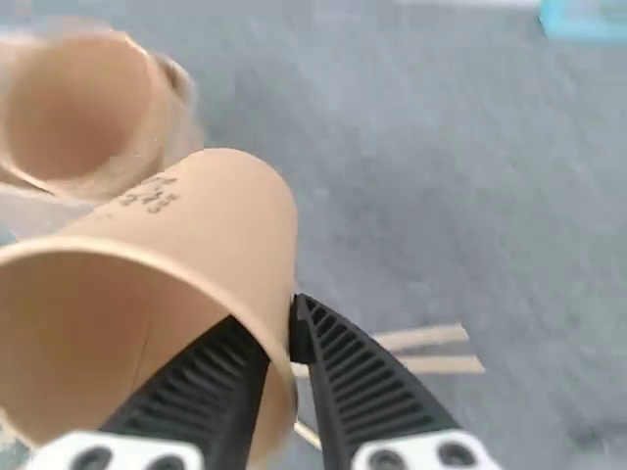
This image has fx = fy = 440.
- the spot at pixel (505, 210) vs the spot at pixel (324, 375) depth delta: 0.28m
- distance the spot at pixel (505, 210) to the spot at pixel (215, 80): 0.27m
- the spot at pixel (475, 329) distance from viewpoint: 0.35m
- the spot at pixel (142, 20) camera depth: 0.40m
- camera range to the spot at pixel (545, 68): 0.42m
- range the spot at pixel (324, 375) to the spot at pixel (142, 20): 0.40m
